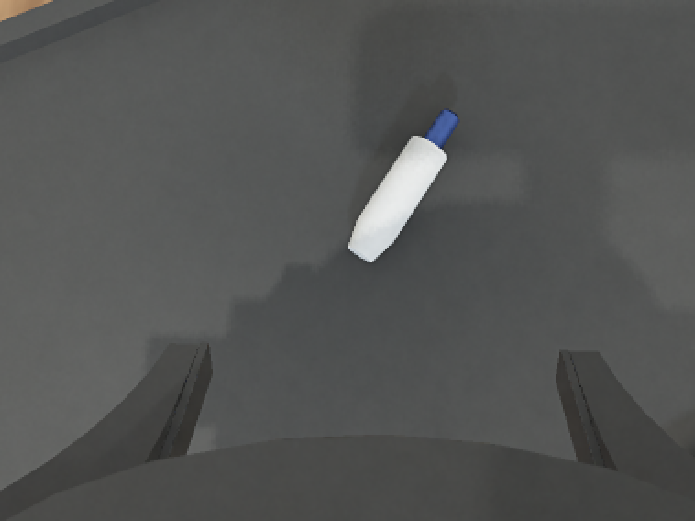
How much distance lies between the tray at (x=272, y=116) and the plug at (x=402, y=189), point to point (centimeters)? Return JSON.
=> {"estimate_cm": 4.3}
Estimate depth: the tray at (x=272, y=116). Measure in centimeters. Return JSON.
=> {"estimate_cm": 19.4}
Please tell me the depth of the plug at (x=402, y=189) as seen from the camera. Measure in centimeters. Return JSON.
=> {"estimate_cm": 17.7}
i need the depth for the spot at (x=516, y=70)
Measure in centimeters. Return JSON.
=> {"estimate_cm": 19.1}
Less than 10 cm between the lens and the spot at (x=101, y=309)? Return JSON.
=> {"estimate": false}
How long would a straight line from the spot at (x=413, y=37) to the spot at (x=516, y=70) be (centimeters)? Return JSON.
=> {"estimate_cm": 2.9}
